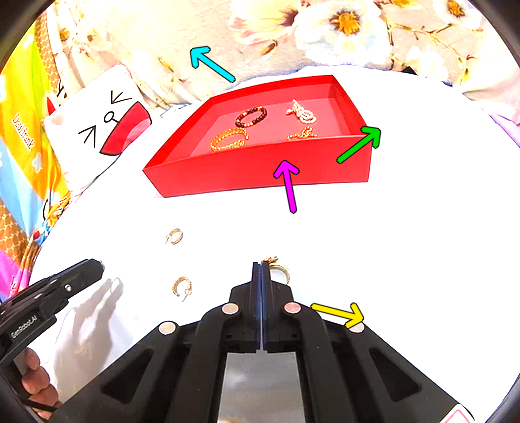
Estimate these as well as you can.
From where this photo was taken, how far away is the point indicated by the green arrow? 21.1 cm.
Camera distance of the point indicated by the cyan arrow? 36.8 cm.
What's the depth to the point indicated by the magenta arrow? 16.9 cm.
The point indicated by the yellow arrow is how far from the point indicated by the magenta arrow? 13.4 cm.
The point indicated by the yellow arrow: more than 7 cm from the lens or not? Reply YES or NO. YES.
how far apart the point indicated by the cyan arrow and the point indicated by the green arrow 48.5 cm.
